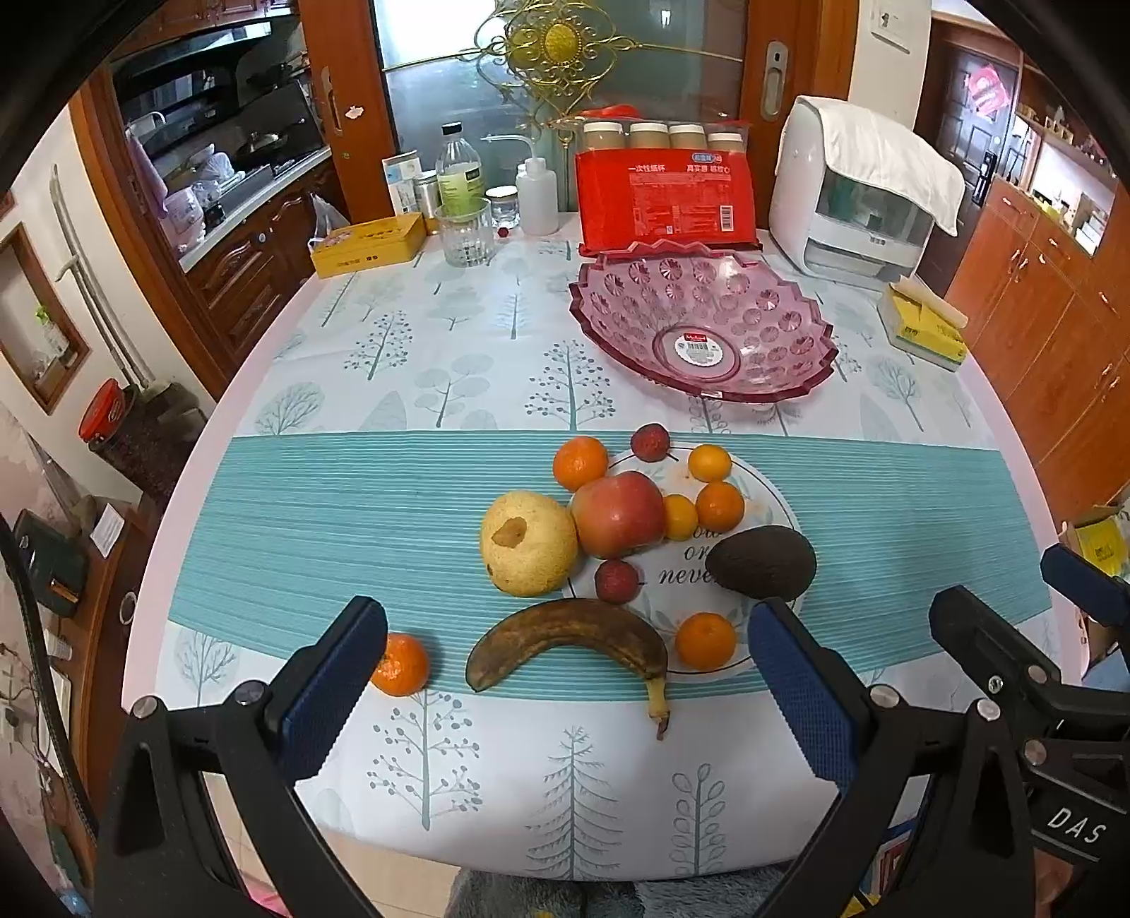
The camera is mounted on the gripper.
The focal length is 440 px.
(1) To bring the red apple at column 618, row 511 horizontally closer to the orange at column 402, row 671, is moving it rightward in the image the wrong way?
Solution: yes
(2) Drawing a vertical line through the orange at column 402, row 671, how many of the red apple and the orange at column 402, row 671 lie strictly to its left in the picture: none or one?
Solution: none
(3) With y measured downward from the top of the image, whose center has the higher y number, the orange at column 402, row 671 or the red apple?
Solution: the orange
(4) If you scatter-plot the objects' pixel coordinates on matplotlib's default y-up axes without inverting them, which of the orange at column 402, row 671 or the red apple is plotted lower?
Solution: the red apple
